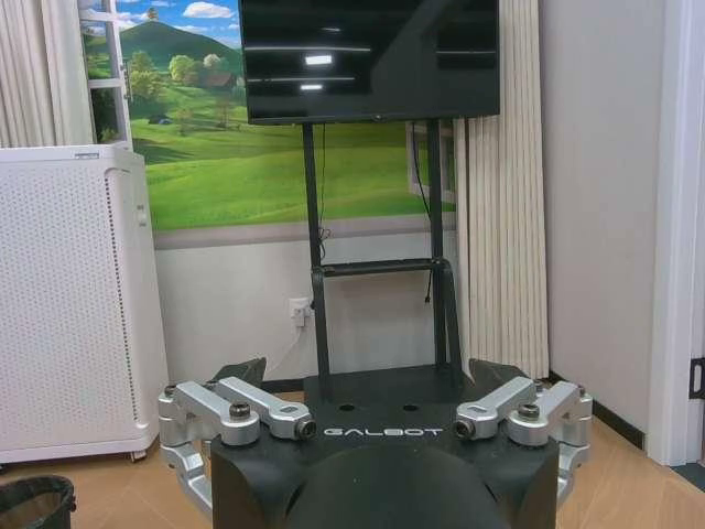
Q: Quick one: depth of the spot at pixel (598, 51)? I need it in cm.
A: Approximately 147.4 cm.
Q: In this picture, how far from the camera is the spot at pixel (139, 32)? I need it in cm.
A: 176.7 cm or so.
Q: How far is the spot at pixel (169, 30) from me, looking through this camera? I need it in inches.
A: 69.8 in.
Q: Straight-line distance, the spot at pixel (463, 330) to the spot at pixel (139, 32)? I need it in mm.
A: It's about 1853 mm.
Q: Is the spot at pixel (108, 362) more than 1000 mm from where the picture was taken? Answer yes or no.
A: Yes
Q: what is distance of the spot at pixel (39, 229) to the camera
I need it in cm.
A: I'd say 133.5 cm.
